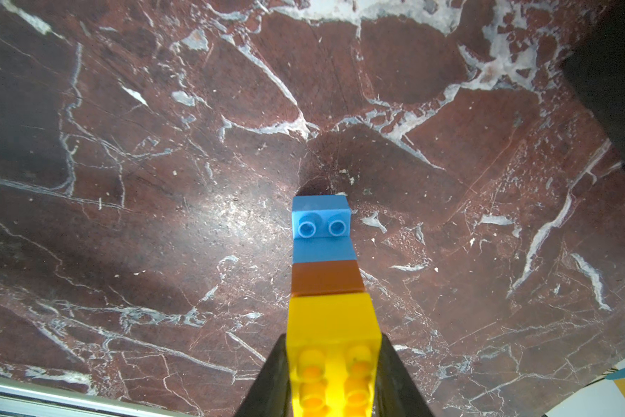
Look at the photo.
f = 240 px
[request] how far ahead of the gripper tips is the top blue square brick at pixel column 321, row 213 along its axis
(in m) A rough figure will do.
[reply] ~0.05 metres
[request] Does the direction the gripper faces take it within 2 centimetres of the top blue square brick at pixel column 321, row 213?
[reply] no
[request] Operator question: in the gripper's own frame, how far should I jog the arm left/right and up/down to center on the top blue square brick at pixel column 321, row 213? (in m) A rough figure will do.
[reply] 0.01 metres left and 0.03 metres up
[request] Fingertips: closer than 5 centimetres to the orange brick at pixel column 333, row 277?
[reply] yes
